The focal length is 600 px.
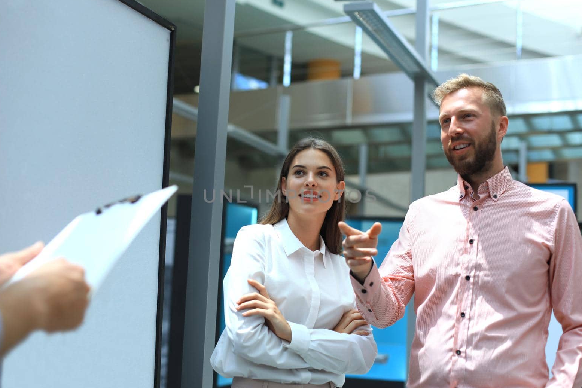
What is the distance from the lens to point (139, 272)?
1686 mm

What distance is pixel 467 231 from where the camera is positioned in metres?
1.87

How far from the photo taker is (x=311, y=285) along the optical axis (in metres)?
1.88

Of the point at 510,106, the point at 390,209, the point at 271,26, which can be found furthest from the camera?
the point at 390,209

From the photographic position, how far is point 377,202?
37.4 feet

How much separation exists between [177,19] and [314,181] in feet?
3.88

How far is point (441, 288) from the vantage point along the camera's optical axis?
1836 millimetres

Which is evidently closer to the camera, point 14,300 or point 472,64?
point 14,300

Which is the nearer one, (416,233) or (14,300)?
(14,300)

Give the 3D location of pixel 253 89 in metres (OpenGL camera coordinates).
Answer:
(-0.57, 1.61, -9.25)

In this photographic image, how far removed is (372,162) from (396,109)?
298 cm

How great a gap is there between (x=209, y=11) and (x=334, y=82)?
7175 millimetres

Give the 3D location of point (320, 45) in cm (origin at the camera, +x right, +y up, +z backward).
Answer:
(45, 222, -891)

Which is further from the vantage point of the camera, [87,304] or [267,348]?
[267,348]

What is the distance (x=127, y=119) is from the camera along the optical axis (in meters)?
1.64

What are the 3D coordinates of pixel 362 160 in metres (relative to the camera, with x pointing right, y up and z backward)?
(0.96, 0.45, -8.04)

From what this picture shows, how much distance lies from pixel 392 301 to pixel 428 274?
0.48 feet

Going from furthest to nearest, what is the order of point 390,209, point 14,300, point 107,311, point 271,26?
point 390,209 → point 271,26 → point 107,311 → point 14,300

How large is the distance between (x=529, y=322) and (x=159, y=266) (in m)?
1.09

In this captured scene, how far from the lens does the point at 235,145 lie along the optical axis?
34.3 feet

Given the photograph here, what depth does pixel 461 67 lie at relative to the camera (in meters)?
7.79

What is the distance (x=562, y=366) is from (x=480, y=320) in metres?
0.25

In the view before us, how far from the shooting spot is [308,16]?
911 cm
